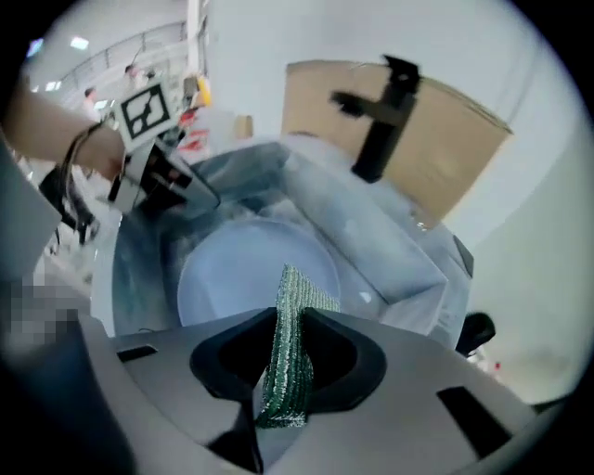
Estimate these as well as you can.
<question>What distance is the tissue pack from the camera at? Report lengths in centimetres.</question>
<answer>I don't see the tissue pack anywhere in the frame.</answer>
